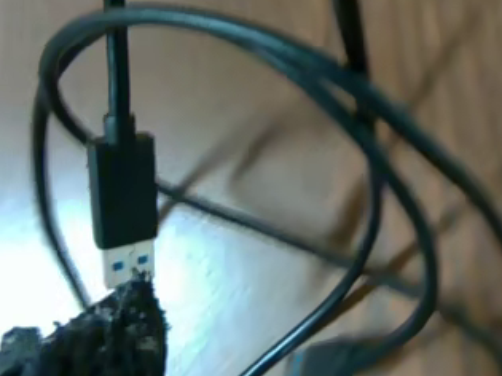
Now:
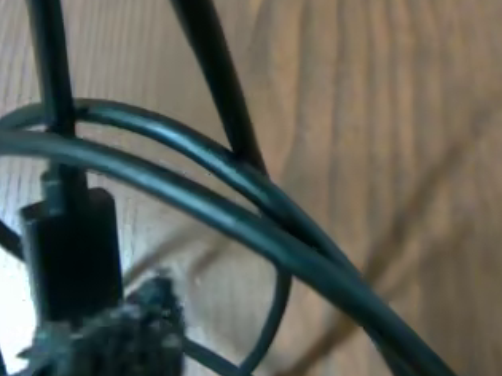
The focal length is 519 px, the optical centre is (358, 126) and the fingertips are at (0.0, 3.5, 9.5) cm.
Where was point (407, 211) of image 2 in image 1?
[435, 67]
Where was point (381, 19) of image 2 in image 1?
out of view
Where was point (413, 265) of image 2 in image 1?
[443, 113]
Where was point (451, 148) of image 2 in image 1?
[471, 13]
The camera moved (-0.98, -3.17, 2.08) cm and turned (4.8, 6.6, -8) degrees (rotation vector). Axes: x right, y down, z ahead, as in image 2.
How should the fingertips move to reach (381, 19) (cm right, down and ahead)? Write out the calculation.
Same point in image 1: out of view, so can't triangulate
Estimated depth ≈ 22.9 cm
Right of the camera = (x - centre x) · depth / focal length = (381 - 358) · 22.9 / 519 = 1.0 cm
Down from the camera = (y - centre y) · depth / focal length = (19 - 126) · 22.9 / 519 = -4.7 cm
Offset = (right, down, depth) - fingertips = (1.0, -4.7, 22.9) - (0.0, 3.5, 9.5) = (1.0, -8.2, 13.4) cm
Between the fingers? no
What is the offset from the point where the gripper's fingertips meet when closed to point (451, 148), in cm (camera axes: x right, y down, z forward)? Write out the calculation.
Same point in image 1: (471, 13)
Lens distortion: small
Without the rotation = (471, 13) rotated by (-4.8, -6.6, 8) degrees = (420, 72)
Parallax in y = 72 - 148 = -76 px
Pixels from centre = 72 - 126 = -54 px
Depth = (focal length · move down - pixels from centre · move ahead) / parallax = (519 · (-3.17) - (-54) · 2.08) / (-76) = (-1645.23 - (-112.32)) / (-76) = -1532.91 / (-76) = 20.2 cm
Right of the camera = (x - centre x) · depth / focal length = (451 - 358) · 20.2 / 519 = 3.6 cm
Down from the camera = (y - centre y) · depth / focal length = (148 - 126) · 20.2 / 519 = 0.9 cm
Offset = (right, down, depth) - fingertips = (3.6, 0.9, 20.2) - (0.0, 3.5, 9.5) = (3.6, -2.6, 10.7) cm
Between the fingers? no
